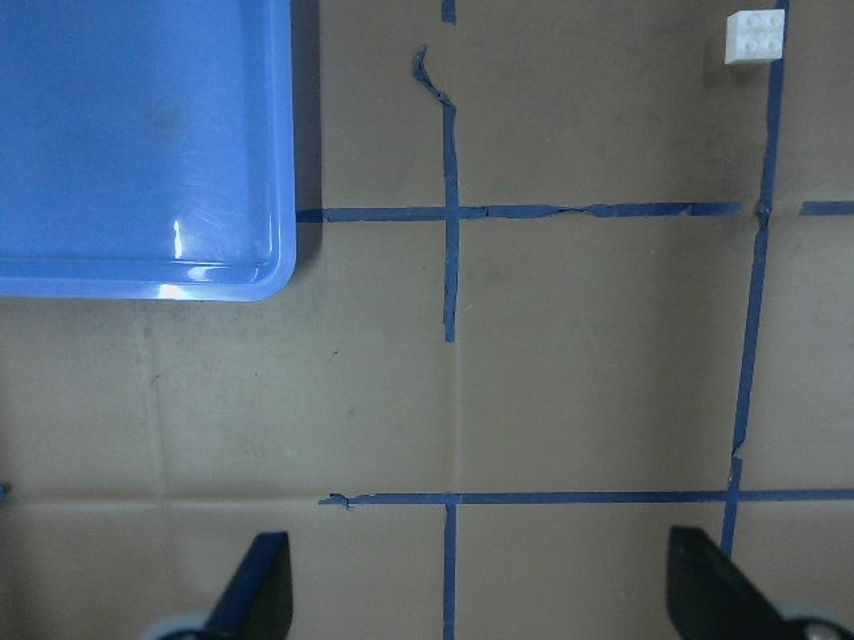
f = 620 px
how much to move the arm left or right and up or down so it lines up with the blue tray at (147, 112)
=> Just 22.2 cm to the left and 17.7 cm up.
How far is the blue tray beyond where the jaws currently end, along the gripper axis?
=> Around 31.9 cm to go.
